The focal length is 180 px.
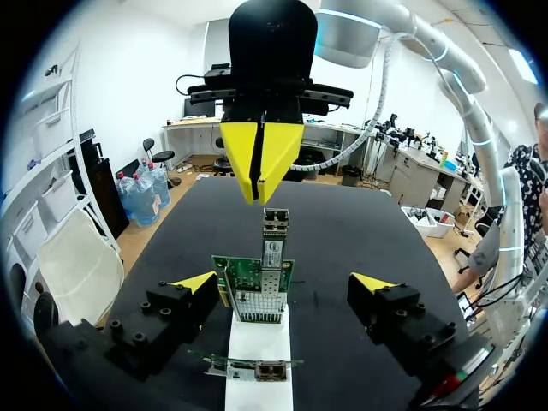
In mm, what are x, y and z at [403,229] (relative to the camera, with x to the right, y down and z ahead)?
(342, 56, 423)

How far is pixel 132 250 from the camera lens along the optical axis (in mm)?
1099

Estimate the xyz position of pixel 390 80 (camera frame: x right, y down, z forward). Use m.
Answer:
(1.716, -2.048, 1.933)

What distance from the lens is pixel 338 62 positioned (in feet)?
0.545

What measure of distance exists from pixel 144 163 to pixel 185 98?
1602mm

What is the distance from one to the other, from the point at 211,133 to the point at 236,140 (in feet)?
10.316

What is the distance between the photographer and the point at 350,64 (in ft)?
0.526

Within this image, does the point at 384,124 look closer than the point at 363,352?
No

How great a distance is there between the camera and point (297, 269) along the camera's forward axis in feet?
1.001

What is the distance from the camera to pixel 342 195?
0.545 metres

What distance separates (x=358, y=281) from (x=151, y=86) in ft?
9.222

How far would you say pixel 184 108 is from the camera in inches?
94.92

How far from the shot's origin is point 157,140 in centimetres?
201.3

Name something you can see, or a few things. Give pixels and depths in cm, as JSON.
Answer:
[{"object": "module", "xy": [274, 234], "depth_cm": 12.1}]

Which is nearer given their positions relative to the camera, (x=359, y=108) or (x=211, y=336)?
(x=211, y=336)

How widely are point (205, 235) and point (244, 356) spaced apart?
10.02 inches

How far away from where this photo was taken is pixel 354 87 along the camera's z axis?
2.153 metres
